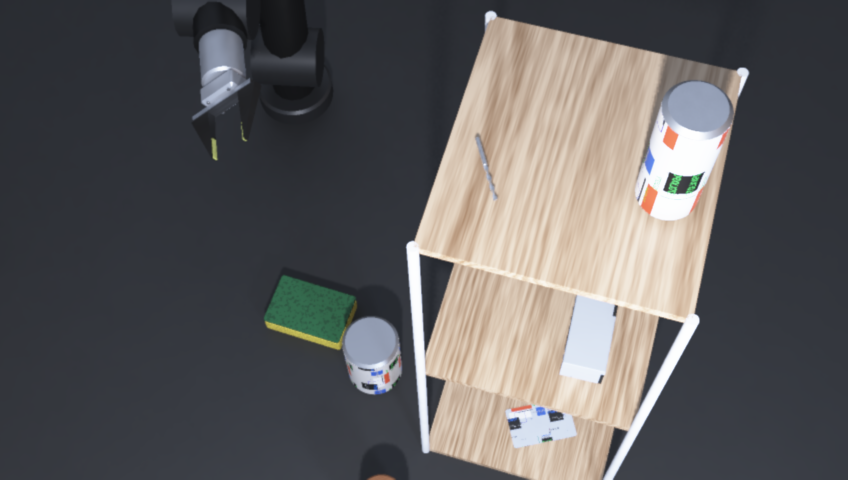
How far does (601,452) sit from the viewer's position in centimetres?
142.3

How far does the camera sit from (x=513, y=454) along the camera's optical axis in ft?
4.673

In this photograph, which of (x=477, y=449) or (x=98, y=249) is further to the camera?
(x=98, y=249)

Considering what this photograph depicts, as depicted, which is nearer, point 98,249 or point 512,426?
point 512,426

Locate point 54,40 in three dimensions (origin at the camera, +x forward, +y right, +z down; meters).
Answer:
(1.759, -0.606, -0.327)

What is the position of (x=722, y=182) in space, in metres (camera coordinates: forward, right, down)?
(1.614, 0.449, -0.087)

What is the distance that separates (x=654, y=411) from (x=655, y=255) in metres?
0.625

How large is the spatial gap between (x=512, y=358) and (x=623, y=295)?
0.315 meters

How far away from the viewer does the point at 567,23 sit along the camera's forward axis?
5.754 ft

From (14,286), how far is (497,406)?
0.721m

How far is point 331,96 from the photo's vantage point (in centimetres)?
168.2

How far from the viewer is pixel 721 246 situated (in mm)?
1566

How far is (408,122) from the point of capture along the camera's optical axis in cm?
167.3

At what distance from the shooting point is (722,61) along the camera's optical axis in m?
1.714

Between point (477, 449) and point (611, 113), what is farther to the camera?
point (477, 449)

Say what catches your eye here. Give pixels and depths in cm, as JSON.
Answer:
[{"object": "can", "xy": [372, 354], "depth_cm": 138.4}, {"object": "card", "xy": [538, 425], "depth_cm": 144.1}]

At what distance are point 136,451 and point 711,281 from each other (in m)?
0.837

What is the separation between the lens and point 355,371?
140.7 centimetres
